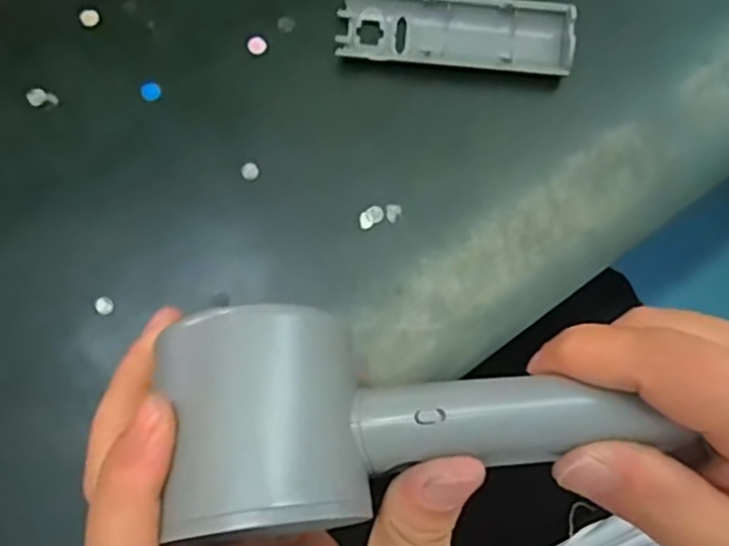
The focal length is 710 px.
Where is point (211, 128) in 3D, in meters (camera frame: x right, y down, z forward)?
(-0.067, -0.064, 0.325)

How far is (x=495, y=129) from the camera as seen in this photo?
0.33 m

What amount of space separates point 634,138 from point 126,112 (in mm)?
228

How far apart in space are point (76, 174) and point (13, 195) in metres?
0.03

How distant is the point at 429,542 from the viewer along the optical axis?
0.622 ft

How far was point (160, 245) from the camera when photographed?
317 mm

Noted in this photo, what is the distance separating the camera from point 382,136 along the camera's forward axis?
1.061ft

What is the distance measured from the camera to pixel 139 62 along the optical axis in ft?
1.09

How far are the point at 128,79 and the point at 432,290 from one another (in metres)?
0.17

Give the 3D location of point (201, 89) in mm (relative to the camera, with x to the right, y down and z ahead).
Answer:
(-72, -82, 329)

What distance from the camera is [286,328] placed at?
0.18 meters

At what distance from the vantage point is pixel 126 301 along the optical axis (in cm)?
31.2

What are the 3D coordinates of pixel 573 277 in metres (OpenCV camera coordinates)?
(0.092, 0.002, 0.304)

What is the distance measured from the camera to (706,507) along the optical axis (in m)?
0.19

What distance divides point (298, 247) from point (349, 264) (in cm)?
2.4

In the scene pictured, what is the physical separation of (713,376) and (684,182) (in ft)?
0.51

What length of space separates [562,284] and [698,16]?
155 mm

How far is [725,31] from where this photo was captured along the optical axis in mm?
335
